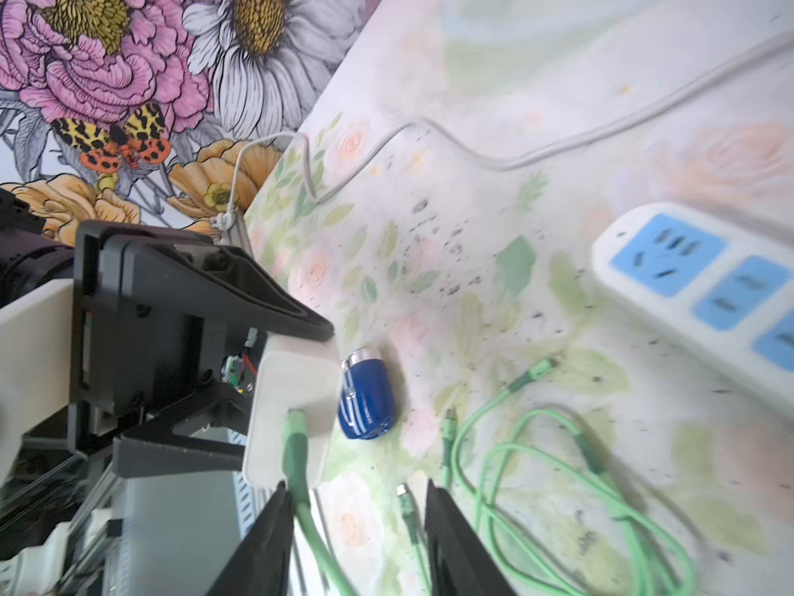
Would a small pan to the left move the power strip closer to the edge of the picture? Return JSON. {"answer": "yes"}
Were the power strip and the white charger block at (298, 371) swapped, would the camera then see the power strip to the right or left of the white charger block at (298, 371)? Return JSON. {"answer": "left"}
